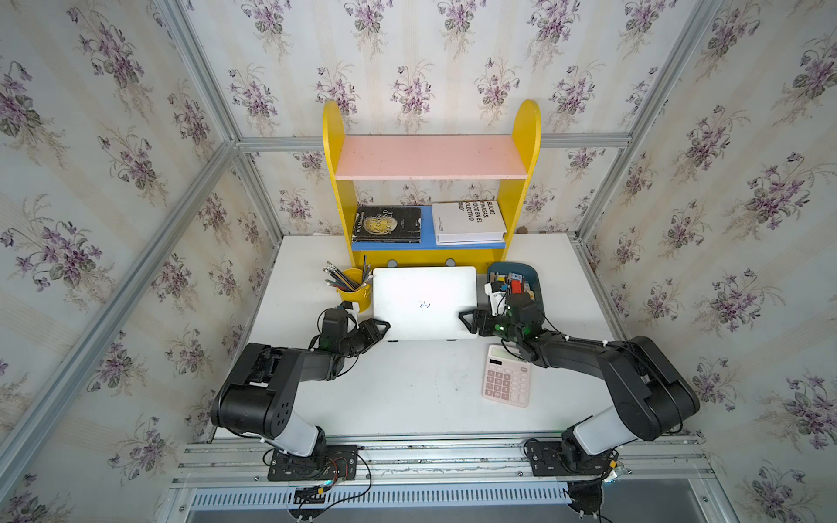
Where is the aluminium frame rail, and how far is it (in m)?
(216, 471), 0.737 m
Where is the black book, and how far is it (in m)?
(403, 225), 1.036 m
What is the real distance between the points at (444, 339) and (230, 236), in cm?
71.7
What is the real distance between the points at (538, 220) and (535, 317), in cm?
62.5
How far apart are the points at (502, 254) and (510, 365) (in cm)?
35.4
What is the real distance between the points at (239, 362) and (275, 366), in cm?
5.3
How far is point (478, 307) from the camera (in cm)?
94.0
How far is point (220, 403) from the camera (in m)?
0.450
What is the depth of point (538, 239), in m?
1.248
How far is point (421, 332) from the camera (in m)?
0.949
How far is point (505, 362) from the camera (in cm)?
87.6
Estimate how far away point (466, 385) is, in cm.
86.6
